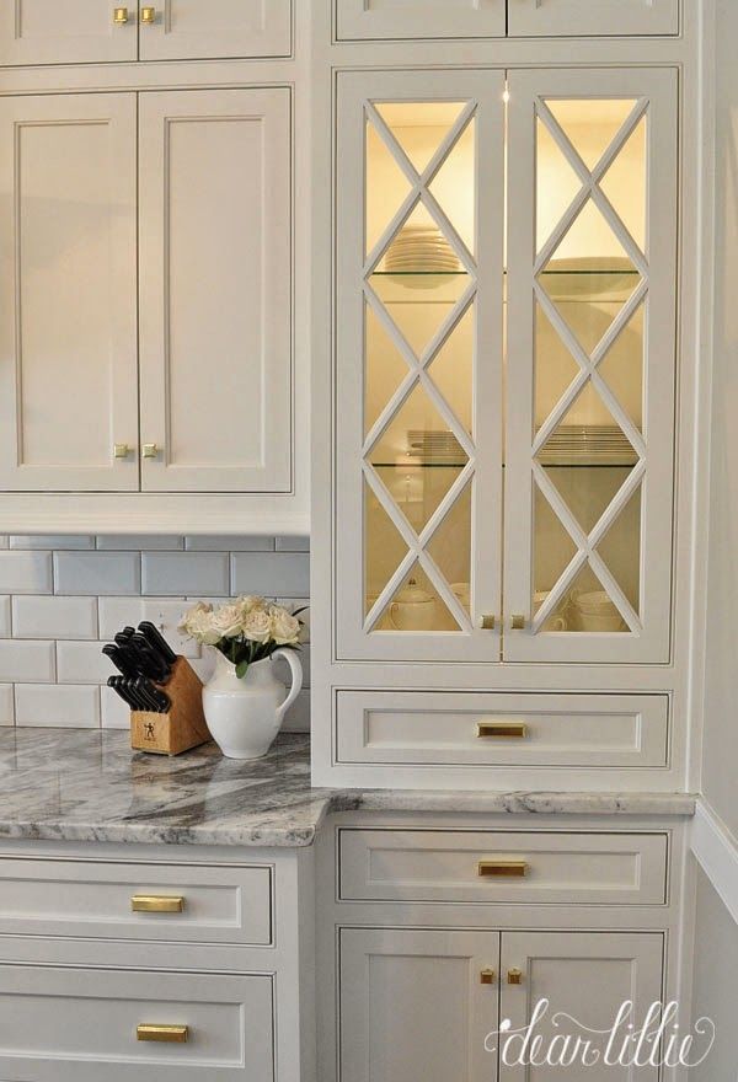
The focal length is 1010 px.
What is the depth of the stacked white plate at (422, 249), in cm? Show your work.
Edges: (383, 262), (459, 261)
Physical span parallel to the image plane ≈ 14.4 cm
Apparent span = √((459 − 383)² + (262 − 261)²) = 76 px
Depth = focal length × physical span ÷ apparent span = 1010 × 14.4 ÷ 76 = 191.4 cm
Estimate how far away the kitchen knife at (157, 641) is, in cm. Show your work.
Edges: (141, 621), (173, 665)
Physical span parallel to the image plane ≈ 11.8 cm
Apparent span = √((173 − 141)² + (665 − 621)²) = 54 px
Depth = focal length × physical span ÷ apparent span = 1010 × 11.8 ÷ 54 = 220.7 cm
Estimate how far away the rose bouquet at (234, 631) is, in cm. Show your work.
Edges: (180, 630), (304, 610)
Physical span parallel to the image plane ≈ 26.1 cm
Apparent span = √((304 − 180)² + (630 − 610)²) = 126 px
Depth = focal length × physical span ÷ apparent span = 1010 × 26.1 ÷ 126 = 209.2 cm
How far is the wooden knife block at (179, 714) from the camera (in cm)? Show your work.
Edges: (179, 655), (178, 755)
Physical span parallel to the image plane ≈ 21.8 cm
Apparent span = √((179 − 178)² + (755 − 655)²) = 100 px
Depth = focal length × physical span ÷ apparent span = 1010 × 21.8 ÷ 100 = 220.2 cm
